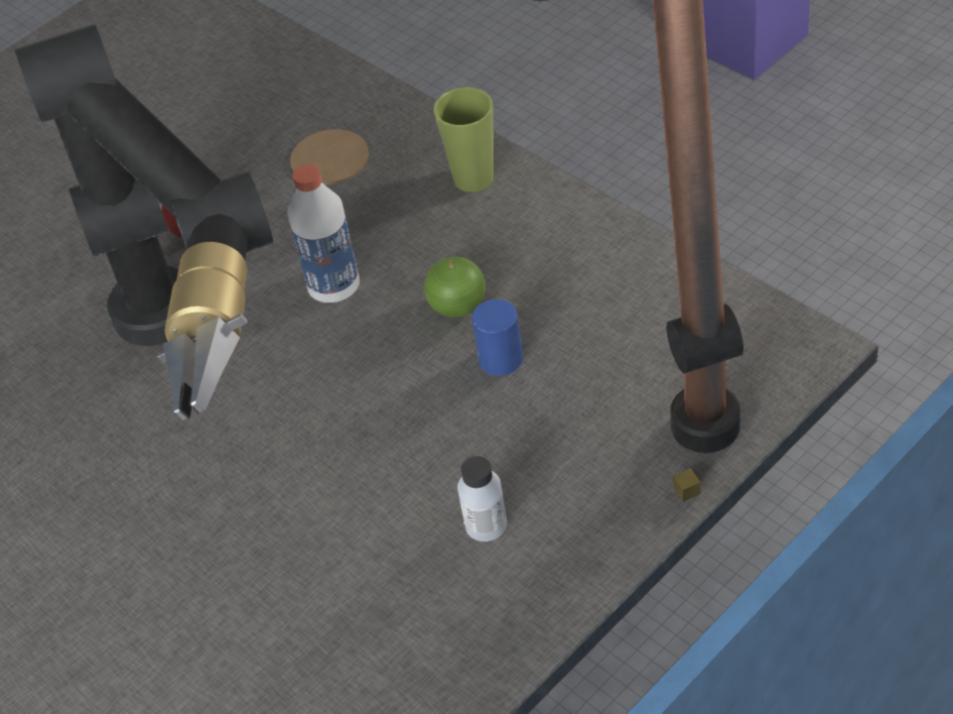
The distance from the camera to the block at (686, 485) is 171 centimetres.
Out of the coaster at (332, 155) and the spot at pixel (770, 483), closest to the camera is the coaster at (332, 155).
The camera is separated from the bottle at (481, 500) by 167 centimetres.
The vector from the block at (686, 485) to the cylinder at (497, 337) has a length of 26 centimetres.
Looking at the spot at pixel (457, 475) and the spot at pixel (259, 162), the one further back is the spot at pixel (259, 162).
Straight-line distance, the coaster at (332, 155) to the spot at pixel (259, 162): 9 centimetres.
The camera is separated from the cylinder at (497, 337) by 182 centimetres.
